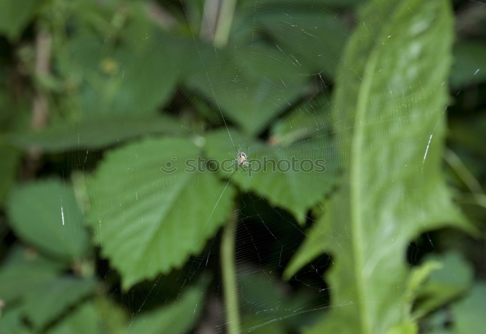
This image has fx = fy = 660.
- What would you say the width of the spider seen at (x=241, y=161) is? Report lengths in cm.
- 0.6 cm.
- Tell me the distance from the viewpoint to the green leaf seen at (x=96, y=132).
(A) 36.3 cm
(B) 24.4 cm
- (B)
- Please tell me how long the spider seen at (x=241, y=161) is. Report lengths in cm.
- 1.2 cm.
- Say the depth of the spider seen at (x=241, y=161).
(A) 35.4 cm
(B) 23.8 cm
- (B)
